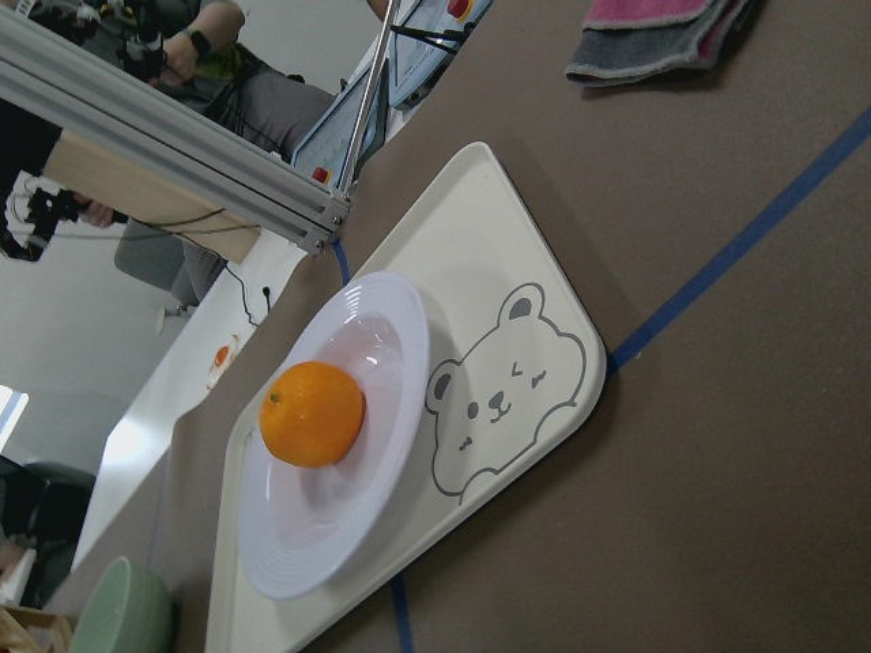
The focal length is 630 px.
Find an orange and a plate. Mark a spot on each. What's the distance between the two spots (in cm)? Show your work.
Orange: at (313, 408), depth ≈ 42.6 cm
Plate: at (304, 517), depth ≈ 46.0 cm
Offset in the image plane ≈ 8.6 cm
Depth offset = 46.0 - 42.6 = 3.4 cm
Straight-line distance = √(offset in the image plane² + depth offset²) = √(8.6² + 3.4²) = 9.2 cm
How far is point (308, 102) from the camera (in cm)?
136.9
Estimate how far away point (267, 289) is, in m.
1.063
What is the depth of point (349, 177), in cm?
78.9
